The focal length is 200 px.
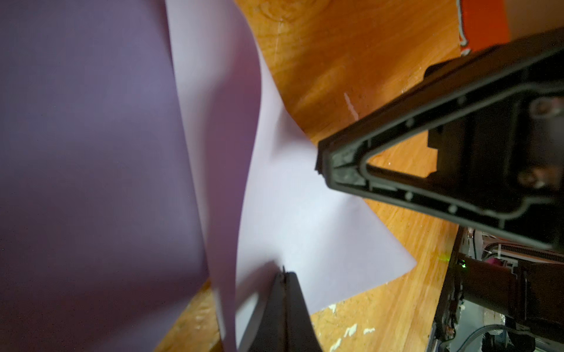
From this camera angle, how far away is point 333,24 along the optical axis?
125 millimetres

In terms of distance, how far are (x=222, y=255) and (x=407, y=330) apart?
0.239 m

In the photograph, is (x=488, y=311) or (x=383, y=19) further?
(x=488, y=311)

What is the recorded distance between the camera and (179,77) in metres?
0.067

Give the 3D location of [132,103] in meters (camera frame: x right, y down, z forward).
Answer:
(-0.047, -0.019, 0.061)

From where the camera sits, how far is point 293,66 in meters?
0.104

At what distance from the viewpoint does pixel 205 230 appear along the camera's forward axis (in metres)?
0.075

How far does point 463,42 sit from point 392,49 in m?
0.389

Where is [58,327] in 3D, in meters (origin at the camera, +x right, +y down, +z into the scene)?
(-0.060, 0.039, 0.052)

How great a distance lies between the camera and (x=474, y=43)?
0.409 metres

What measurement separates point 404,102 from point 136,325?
11.4 cm

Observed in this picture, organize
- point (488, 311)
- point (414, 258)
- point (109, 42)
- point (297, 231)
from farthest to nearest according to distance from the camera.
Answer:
point (488, 311) → point (414, 258) → point (297, 231) → point (109, 42)

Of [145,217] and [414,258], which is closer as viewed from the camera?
[145,217]

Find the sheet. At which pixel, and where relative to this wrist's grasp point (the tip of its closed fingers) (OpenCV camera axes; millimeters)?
[294, 220], offset (5, -27, 7)

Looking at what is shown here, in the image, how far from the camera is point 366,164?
81 mm

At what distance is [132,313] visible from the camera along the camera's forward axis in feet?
0.203

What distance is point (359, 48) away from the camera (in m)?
0.145

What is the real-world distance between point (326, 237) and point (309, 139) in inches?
2.18
